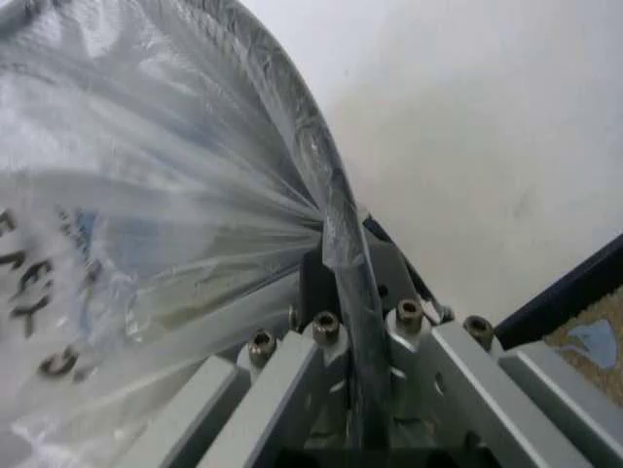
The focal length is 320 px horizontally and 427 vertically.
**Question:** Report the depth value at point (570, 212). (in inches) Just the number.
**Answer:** 14.6

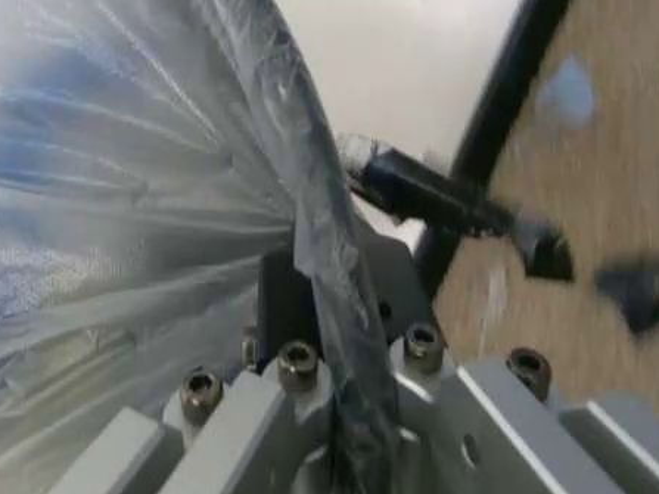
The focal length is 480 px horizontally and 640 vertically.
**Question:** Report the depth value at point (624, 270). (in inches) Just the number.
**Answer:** 15.7

